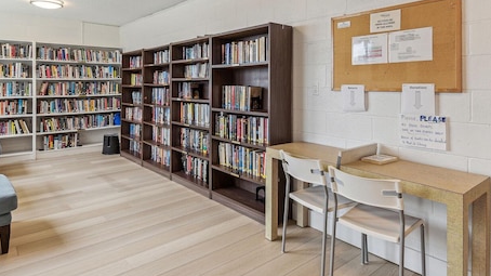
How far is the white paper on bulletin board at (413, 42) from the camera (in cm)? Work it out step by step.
Opposite edges: (388, 44), (433, 44)
Actual size: about 31.9 cm
Size in pixels = 433 - 388 = 45 px
Focal length: about 310 px
Distance = focal length * actual size / size in pixels = 310 * 31.9 / 45 = 219.8 cm
